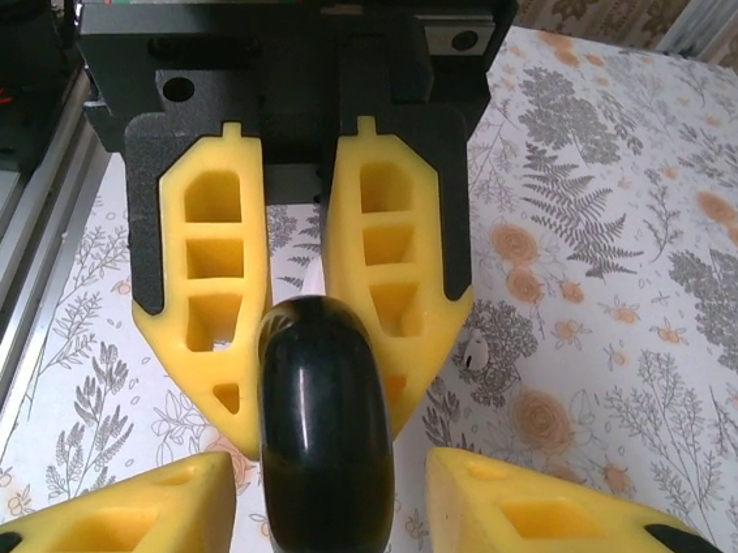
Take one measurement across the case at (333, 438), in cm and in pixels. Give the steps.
Real size ≈ 2.1 cm
Edges: (259, 445), (389, 433)
Size in pixels = sqrt((389 - 259)^2 + (445 - 433)^2) = 131 px
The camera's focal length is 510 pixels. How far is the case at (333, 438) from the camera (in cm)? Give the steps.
Depth = focal length * real size / size in pixels = 510 * 2.1 / 131 = 8.2 cm
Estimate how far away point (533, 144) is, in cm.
48.9
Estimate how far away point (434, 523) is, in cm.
8.9
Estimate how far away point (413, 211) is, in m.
0.099
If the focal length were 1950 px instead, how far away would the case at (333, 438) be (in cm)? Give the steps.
Depth = focal length * real size / size in pixels = 1950 * 2.1 / 131 = 31.3 cm
